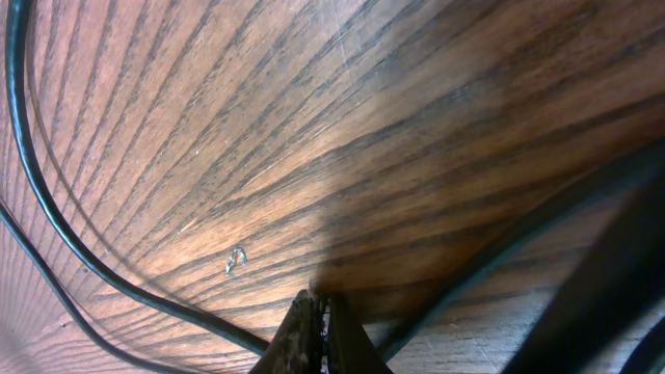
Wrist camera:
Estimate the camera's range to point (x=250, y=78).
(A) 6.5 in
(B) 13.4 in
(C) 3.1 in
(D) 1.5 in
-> C
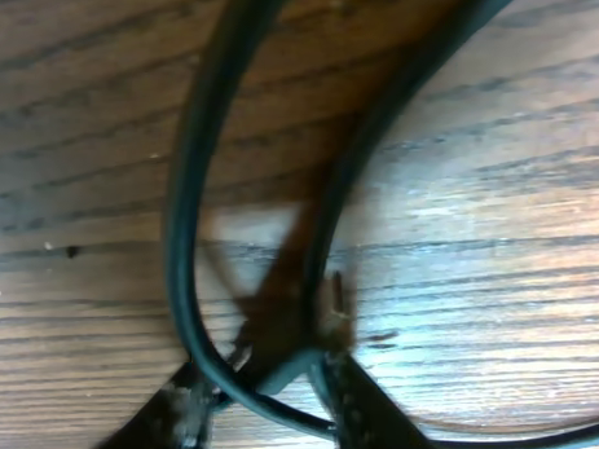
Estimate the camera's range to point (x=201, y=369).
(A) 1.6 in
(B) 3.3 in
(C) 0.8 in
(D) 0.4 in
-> B
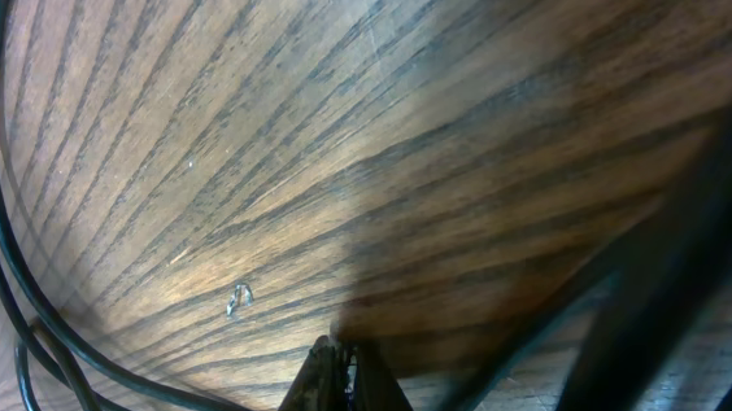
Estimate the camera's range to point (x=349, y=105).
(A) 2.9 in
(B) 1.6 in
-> A
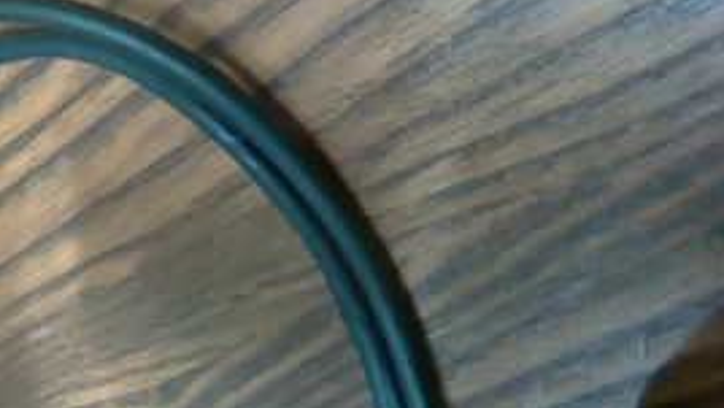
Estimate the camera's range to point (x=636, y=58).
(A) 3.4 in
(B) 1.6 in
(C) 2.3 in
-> A
